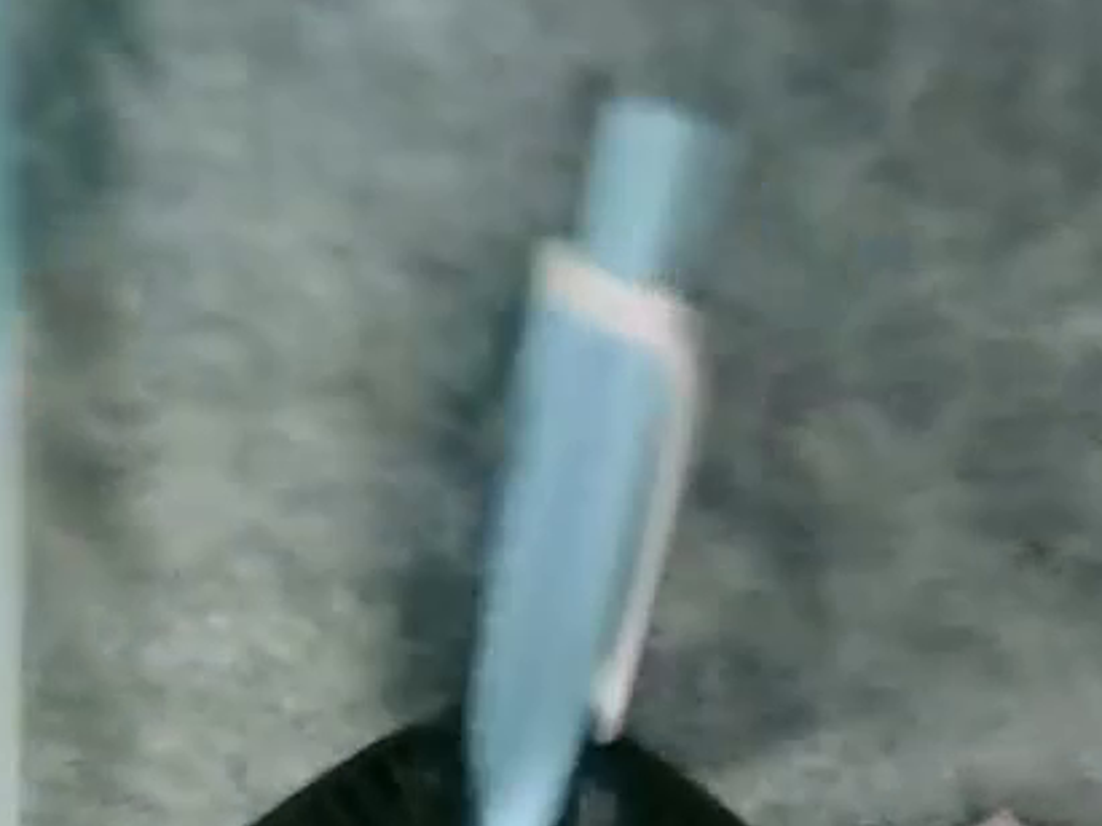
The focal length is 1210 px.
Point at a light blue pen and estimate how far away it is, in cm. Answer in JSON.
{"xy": [575, 462], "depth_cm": 10.0}
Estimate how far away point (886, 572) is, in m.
0.107
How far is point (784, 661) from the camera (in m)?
0.113
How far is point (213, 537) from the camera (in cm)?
10.7
